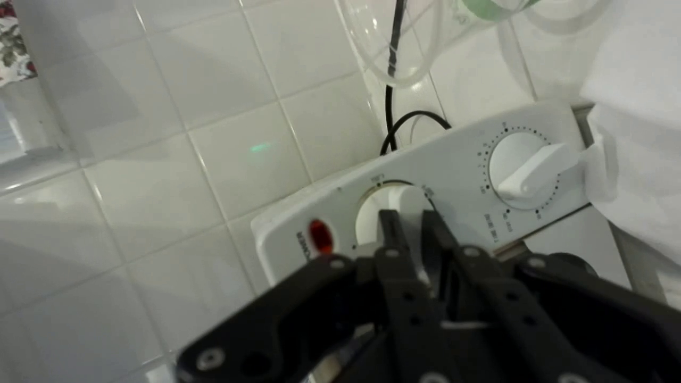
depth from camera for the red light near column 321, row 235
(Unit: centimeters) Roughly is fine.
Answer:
about 17 centimeters
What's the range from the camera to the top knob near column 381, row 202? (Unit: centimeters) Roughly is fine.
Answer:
about 18 centimeters
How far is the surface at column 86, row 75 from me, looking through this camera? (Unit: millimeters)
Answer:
about 424 millimeters
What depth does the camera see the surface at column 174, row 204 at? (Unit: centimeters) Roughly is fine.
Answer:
about 45 centimeters
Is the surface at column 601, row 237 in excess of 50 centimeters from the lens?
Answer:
no
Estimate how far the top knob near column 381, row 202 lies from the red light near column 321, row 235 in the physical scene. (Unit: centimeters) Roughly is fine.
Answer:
about 3 centimeters
